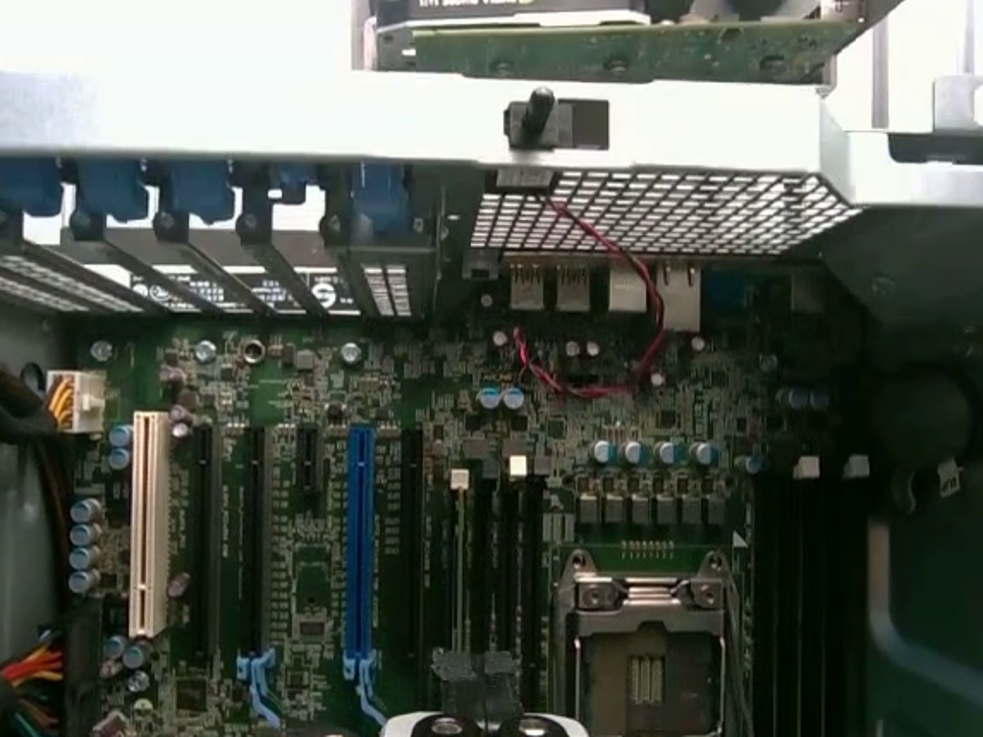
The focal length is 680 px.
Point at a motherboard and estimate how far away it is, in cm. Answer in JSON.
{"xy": [387, 502], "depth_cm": 27.3}
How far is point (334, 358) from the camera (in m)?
0.274
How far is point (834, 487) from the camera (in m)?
0.274
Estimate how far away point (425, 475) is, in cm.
27.3
